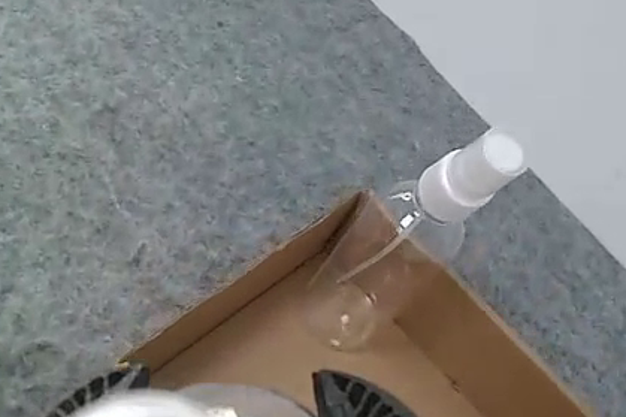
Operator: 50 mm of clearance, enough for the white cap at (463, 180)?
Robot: Yes
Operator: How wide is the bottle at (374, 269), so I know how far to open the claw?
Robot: Around 37 mm
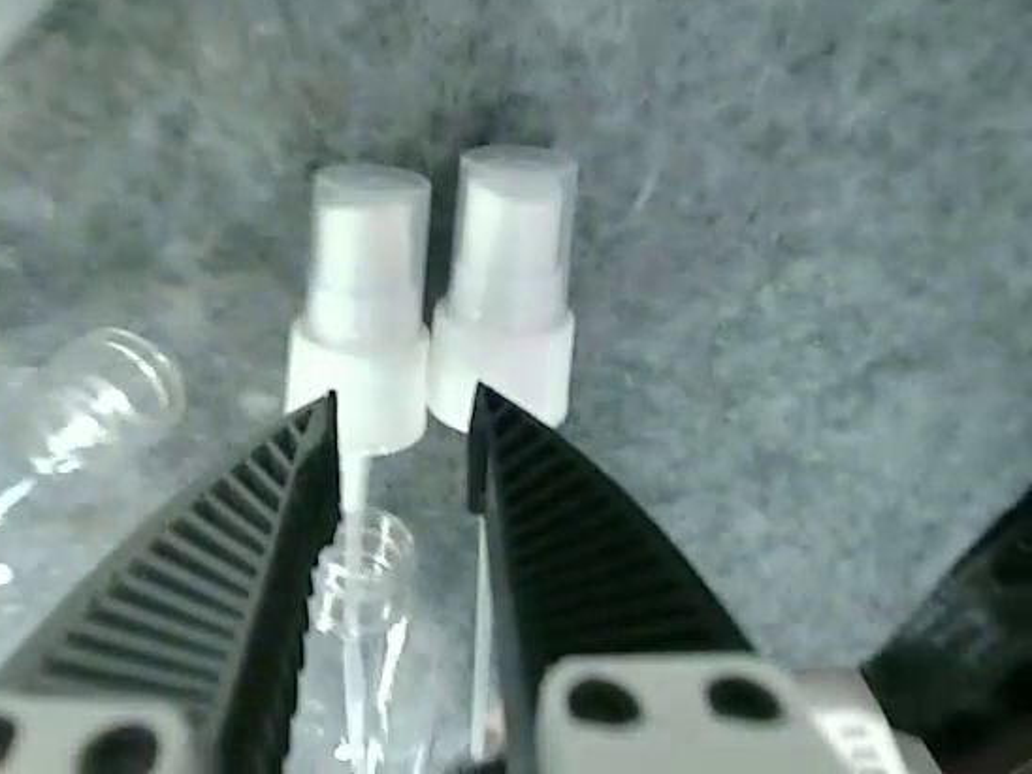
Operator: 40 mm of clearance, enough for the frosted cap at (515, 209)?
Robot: Yes
